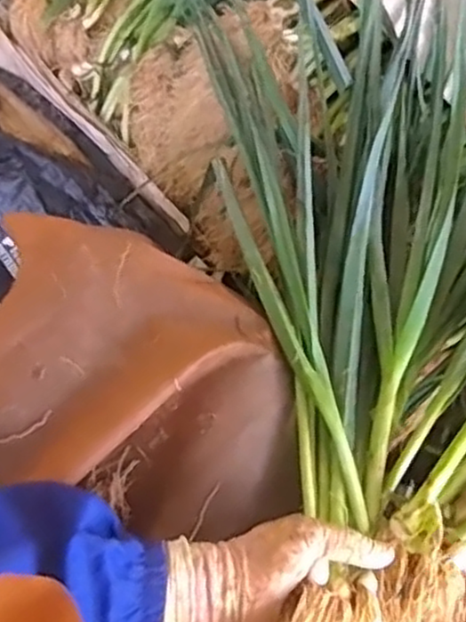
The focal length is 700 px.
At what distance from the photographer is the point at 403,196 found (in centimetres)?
62.6

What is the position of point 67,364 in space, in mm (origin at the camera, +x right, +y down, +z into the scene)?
(-125, 40, 548)

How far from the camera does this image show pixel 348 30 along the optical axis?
68.8 cm

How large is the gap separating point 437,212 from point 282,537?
0.32m

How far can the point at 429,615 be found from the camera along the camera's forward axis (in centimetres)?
44.2

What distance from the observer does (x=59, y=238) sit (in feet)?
2.01

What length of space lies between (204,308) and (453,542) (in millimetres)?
250

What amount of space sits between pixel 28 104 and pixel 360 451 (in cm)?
72.0

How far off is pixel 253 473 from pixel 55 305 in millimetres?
203

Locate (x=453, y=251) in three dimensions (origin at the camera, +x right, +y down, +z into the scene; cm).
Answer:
(18.8, -5.1, 58.4)

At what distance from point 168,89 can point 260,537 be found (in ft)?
1.86

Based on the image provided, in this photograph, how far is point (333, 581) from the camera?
0.45 metres

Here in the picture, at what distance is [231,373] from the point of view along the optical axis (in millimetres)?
532

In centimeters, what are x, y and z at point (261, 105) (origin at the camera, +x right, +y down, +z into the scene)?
(2.9, -19.8, 67.0)

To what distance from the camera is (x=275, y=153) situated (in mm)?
660

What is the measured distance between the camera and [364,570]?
1.500ft

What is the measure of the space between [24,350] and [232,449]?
176 millimetres

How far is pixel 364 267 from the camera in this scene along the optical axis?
57.2 cm
